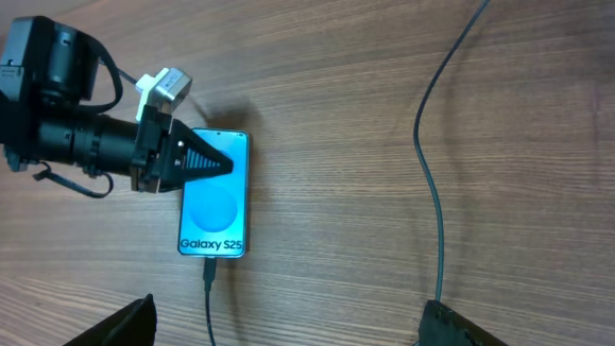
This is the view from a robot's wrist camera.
left or right of the jaws: the phone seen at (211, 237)
(A) right
(B) left
B
In the direction the gripper is pointing, how far off is the phone?
(A) 95.2 cm
(B) 23.7 cm
(C) 11.8 cm
(D) 47.5 cm
B
